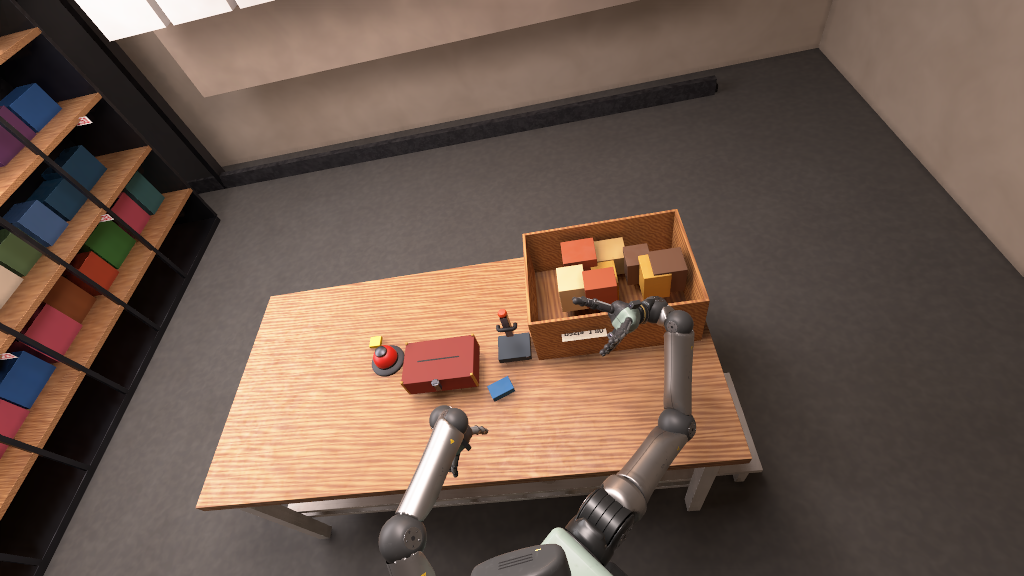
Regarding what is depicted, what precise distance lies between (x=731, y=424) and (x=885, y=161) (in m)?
2.675

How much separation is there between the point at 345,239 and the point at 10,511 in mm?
2551

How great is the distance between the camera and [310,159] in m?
4.330

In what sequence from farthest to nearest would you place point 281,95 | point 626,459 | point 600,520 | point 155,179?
point 281,95 > point 155,179 > point 626,459 > point 600,520

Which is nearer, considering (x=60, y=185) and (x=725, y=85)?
(x=60, y=185)

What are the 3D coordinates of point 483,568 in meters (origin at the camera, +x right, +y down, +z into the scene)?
(-0.052, 0.510, 0.862)

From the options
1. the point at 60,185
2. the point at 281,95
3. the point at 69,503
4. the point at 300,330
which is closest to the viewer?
the point at 300,330

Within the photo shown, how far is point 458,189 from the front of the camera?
12.656 feet

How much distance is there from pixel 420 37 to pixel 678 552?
3546 millimetres

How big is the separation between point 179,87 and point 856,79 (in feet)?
18.260

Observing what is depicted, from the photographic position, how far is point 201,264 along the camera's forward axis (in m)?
3.933

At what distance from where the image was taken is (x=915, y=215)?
2.849 m

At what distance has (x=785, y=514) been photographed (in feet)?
6.777

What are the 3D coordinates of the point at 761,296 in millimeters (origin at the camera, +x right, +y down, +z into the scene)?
(1434, 49, 2727)

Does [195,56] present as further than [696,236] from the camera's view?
Yes

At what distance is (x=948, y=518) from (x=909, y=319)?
985mm

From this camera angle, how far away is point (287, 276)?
3.634 m

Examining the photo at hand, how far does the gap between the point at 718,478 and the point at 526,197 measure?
7.526ft

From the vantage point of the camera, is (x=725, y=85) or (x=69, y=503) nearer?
(x=69, y=503)

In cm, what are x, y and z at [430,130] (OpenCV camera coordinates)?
(-76.8, -148.3, 446.9)

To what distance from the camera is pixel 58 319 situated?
302.6 cm

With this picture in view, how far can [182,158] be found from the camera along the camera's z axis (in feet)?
14.165

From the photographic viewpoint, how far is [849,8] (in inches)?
140.43
